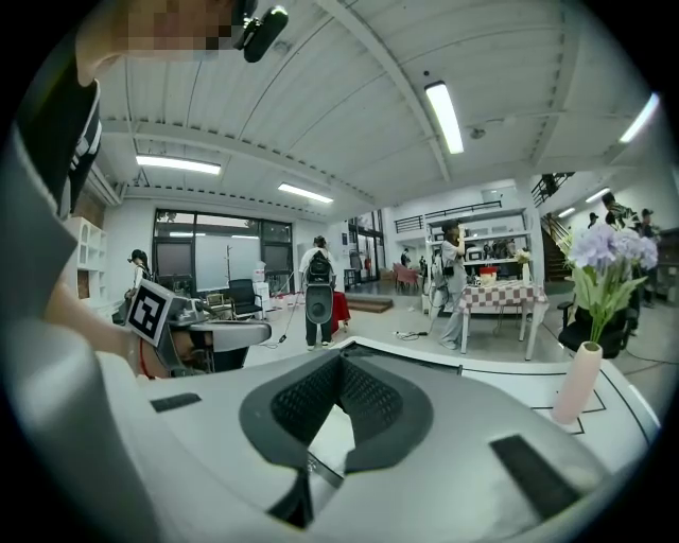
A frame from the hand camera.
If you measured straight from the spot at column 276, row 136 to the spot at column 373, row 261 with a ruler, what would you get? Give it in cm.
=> ~544.3 centimetres
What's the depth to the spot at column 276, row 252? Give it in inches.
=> ~178.7 inches
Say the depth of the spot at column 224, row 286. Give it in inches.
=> ~137.2 inches
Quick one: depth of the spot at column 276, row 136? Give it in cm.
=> ~175.6 centimetres
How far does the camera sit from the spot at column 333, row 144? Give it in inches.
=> ~81.4 inches
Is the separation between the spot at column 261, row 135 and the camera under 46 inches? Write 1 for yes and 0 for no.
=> 0
